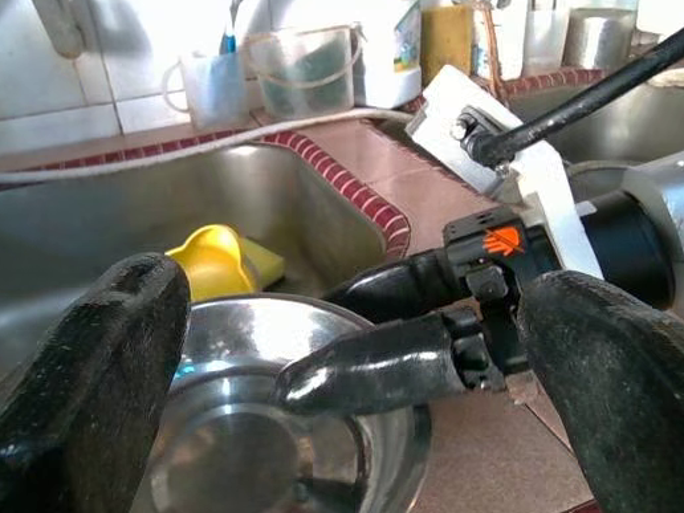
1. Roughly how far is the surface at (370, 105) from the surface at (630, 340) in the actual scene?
roughly 56.8 centimetres
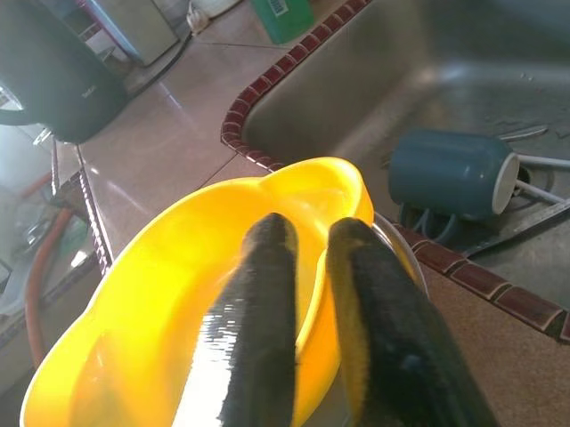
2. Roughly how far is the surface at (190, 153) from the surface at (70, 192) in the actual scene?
roughly 23.9 centimetres
